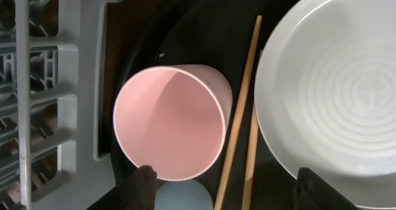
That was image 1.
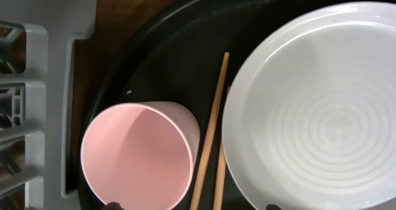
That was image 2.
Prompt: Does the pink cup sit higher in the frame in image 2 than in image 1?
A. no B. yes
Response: A

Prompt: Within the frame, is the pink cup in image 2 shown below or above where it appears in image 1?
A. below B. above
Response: A

